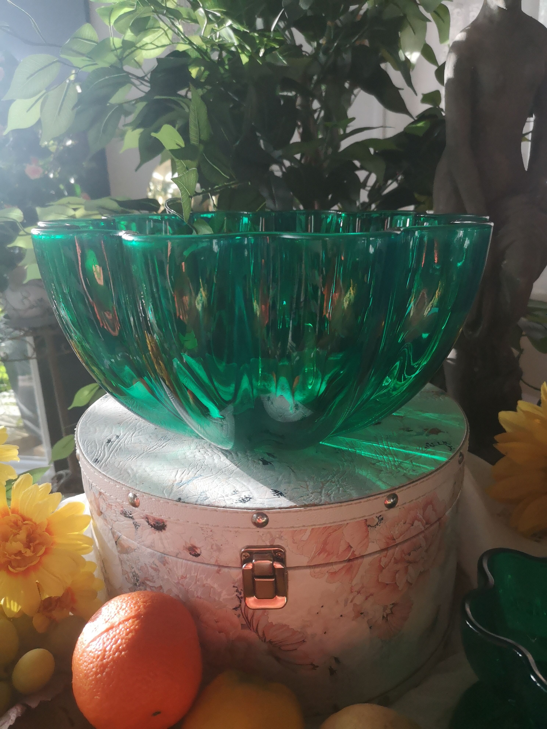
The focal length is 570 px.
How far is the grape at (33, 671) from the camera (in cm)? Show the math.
Edges: (33, 649), (33, 692)
Physical size: about 2.7 cm
Size in pixels = 692 - 649 = 43 px
Distance = focal length * physical size / size in pixels = 570 * 2.7 / 43 = 35.8 cm
